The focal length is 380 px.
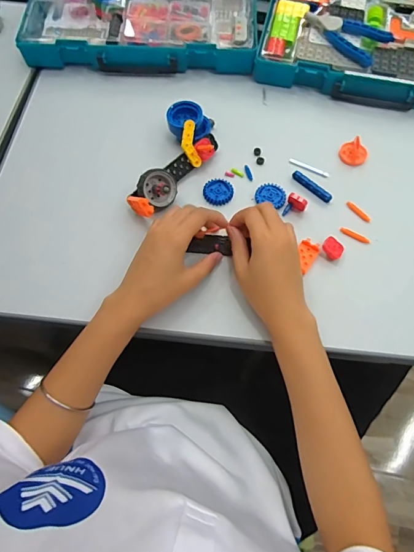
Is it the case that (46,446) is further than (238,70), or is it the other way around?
(238,70)

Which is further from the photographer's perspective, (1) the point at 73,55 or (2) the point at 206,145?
(1) the point at 73,55

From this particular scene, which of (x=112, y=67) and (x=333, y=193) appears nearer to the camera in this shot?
(x=333, y=193)

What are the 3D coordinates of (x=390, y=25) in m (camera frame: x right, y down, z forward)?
(0.283, -0.385, 0.589)

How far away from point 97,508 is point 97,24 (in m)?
0.698

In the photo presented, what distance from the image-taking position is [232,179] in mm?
522

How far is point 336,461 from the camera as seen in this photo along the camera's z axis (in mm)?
377

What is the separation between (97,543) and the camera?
23.4 centimetres

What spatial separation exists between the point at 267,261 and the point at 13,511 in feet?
0.966

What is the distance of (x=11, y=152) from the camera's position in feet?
1.807

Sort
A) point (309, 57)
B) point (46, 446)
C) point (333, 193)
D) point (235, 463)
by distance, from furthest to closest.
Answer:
point (309, 57) → point (333, 193) → point (235, 463) → point (46, 446)

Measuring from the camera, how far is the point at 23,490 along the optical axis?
0.830 ft

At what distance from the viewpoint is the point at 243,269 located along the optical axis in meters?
0.424

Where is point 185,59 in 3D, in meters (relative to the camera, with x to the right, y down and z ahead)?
(-0.033, -0.332, 0.587)

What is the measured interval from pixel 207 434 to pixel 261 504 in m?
0.096

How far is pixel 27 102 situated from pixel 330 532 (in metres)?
0.680

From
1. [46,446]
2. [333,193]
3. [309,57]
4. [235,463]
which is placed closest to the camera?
[46,446]

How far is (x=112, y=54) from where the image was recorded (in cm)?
57.9

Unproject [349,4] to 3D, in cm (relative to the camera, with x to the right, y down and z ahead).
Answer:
(22.8, -43.3, 61.1)

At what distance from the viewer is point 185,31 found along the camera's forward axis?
58.3cm

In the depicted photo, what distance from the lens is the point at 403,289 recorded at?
0.474m

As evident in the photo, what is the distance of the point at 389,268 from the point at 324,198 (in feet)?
0.400

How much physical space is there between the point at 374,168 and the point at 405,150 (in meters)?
0.056
